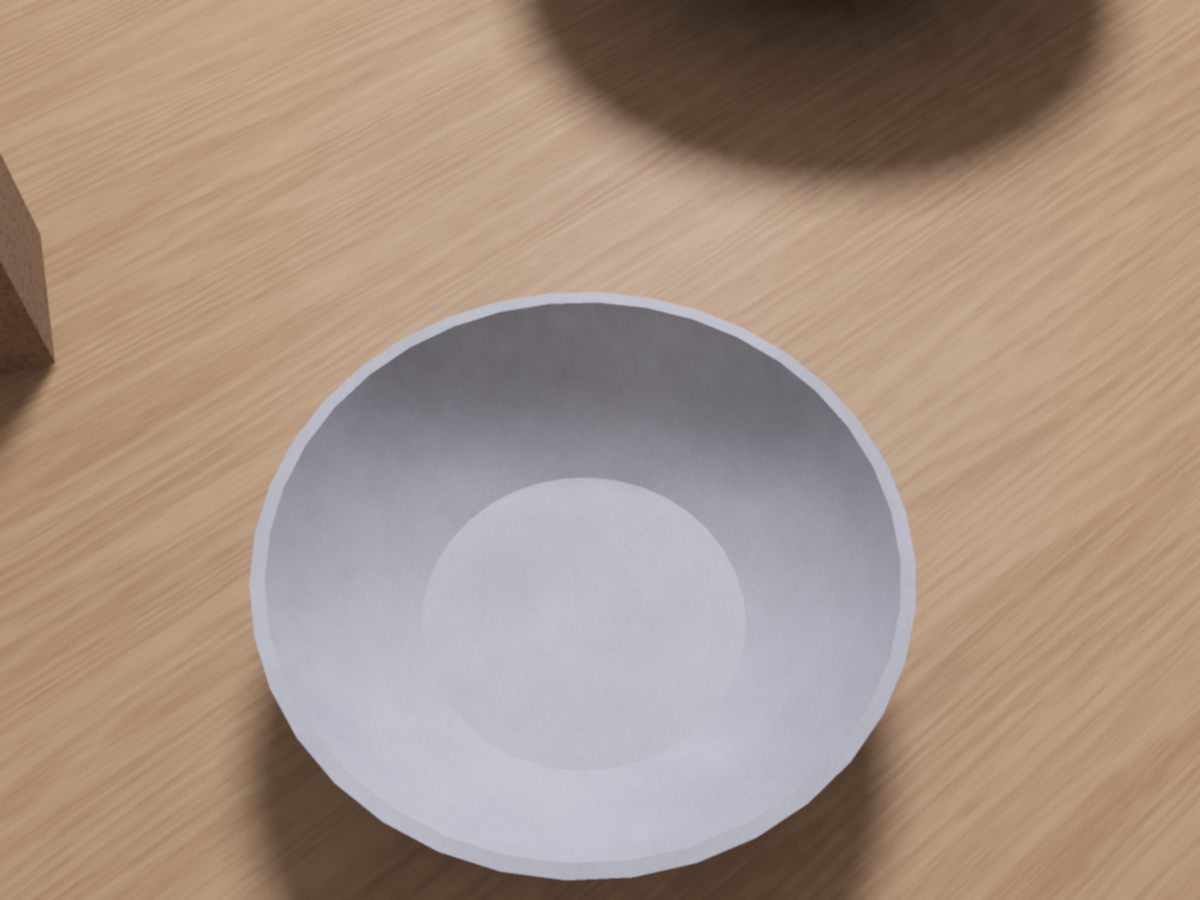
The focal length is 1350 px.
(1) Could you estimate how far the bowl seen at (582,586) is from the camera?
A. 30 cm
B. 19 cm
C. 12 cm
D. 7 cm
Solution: A
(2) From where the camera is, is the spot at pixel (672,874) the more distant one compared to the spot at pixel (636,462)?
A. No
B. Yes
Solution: A
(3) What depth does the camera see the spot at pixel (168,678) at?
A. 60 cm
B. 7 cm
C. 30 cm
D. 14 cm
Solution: C
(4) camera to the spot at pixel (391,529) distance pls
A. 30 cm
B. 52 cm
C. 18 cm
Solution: A
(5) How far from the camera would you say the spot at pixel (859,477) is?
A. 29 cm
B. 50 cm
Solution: A
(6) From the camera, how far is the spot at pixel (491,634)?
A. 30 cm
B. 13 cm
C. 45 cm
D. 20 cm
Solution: A
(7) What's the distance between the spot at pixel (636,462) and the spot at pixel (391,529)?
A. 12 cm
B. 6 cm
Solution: B
